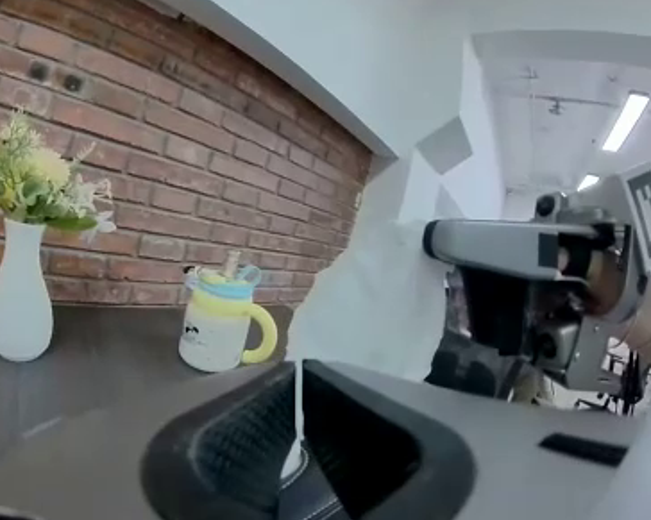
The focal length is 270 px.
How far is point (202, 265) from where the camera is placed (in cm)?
66.9

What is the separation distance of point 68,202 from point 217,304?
269 millimetres

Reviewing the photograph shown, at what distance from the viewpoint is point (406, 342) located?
6.53 inches

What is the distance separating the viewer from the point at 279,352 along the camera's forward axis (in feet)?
1.953

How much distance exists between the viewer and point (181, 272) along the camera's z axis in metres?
0.625

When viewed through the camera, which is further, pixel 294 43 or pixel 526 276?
pixel 294 43

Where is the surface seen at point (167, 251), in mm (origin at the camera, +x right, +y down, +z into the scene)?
(-377, -16, 581)

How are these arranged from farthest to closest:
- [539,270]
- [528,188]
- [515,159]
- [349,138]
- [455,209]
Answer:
[528,188] → [515,159] → [455,209] → [349,138] → [539,270]

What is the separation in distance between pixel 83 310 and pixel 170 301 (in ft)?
0.707

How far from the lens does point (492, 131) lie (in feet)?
9.094

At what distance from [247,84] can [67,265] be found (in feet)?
2.029

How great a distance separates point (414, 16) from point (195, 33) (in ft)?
3.186

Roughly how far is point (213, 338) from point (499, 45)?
5.339 feet

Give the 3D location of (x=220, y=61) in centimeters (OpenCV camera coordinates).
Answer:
(-25.1, -49.1, 53.3)

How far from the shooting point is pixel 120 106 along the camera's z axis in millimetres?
403

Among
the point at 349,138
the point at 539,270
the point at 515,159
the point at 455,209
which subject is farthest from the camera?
the point at 515,159

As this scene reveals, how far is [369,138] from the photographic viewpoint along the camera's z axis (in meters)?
0.942

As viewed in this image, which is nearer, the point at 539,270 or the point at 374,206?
the point at 539,270

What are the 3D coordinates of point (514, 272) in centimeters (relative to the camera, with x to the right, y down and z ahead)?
(10.6, 0.9, 13.9)

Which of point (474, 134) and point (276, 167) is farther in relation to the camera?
point (474, 134)

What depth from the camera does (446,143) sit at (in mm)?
1091

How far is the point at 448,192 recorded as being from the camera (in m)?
1.631

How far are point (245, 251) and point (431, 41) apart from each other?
1.206 m
